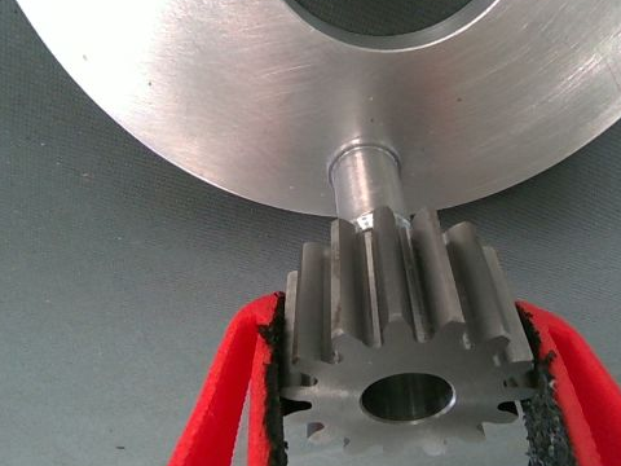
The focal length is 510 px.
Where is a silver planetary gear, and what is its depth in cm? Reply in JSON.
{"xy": [410, 341], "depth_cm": 7.1}
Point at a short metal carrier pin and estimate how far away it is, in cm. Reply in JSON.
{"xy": [365, 177], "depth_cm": 10.2}
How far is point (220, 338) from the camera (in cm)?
15.7
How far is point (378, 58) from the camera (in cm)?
10.0
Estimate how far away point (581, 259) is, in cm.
15.0
